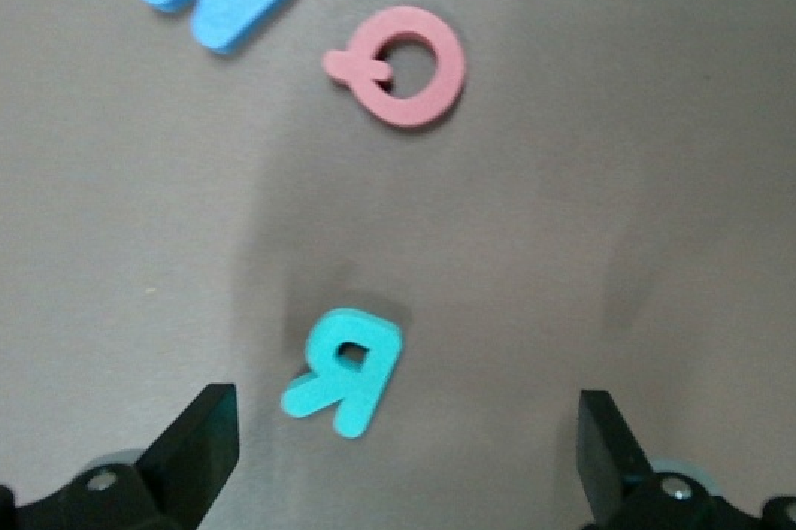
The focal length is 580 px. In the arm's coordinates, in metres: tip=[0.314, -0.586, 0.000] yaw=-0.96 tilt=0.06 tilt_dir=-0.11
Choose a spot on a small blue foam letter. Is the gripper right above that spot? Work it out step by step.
Small blue foam letter: pixel (336, 379)
Spot straight below the gripper: (409, 405)
Gap right in the image ~ -0.020 m
Gap up in the image ~ 0.012 m
Image right, in the arm's axes = (cos(yaw), sin(yaw)) = (cos(-0.96), sin(-0.96)) = (0.574, -0.819)
Image up, in the arm's axes = (-sin(yaw), cos(yaw)) = (0.819, 0.574)
Move = gap right * image right + gap up * image up = -0.020 * (0.574, -0.819) + 0.012 * (0.819, 0.574) = (-0.002, 0.023) m
Goal = tip + move = (0.314, -0.586) + (-0.002, 0.023) = (0.312, -0.563) m
Distance to move = sqrt((-0.002)**2 + 0.023**2) = 0.023 m
Lined up (within 0.02 m)? 0.023 >= 0.02, so no
